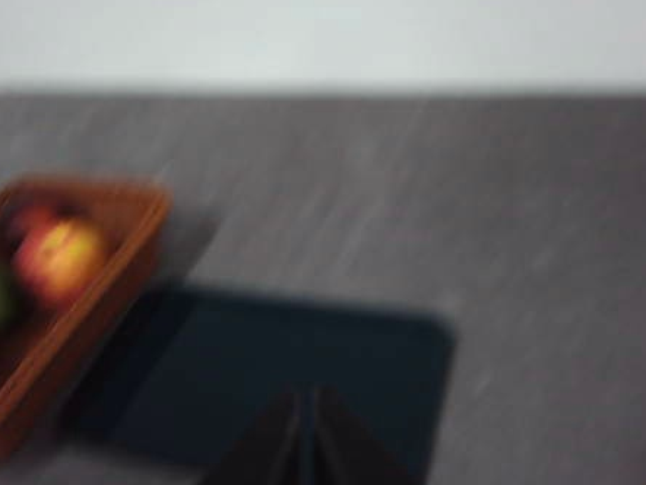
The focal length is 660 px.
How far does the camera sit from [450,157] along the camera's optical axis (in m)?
0.644

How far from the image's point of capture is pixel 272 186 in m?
0.657

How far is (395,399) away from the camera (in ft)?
1.463

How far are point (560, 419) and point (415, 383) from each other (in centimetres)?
9.3

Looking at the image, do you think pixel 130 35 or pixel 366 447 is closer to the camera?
pixel 366 447

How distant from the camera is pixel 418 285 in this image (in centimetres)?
52.4

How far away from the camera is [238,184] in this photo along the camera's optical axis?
66.7cm

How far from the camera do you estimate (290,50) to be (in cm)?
76.6

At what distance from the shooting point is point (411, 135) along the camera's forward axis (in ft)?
2.244

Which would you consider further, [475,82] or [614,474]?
[475,82]

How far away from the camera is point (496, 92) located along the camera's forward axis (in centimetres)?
71.5

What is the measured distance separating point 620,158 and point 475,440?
1.037 feet

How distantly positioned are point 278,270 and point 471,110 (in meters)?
0.287

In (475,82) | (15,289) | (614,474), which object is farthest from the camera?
(475,82)

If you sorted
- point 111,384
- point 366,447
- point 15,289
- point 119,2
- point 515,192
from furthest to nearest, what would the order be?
point 119,2, point 515,192, point 15,289, point 111,384, point 366,447

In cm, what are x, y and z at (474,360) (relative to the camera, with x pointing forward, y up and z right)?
(46.4, -8.2, 10.6)

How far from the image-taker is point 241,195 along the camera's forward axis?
65.3cm

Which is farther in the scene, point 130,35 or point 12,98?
point 12,98

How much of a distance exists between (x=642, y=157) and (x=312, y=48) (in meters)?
0.365

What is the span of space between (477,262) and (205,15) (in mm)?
450

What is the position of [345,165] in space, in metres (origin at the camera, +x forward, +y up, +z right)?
(0.662, 0.077, 0.023)

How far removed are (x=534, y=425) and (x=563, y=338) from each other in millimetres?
75

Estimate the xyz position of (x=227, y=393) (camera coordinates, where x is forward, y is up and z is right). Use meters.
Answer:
(0.473, -0.109, -0.069)
